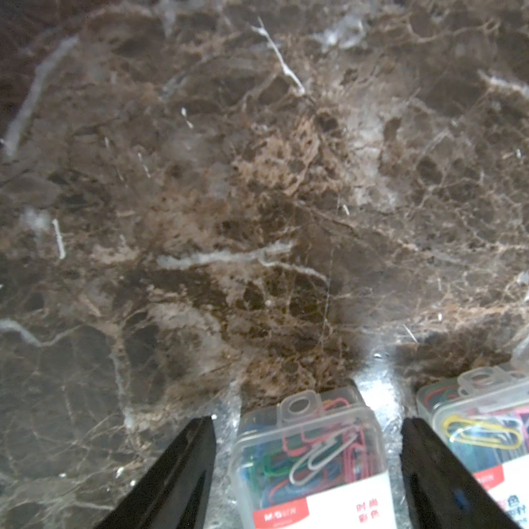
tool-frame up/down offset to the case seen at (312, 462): down: 1.1 cm
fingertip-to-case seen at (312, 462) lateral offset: right: 0.2 cm
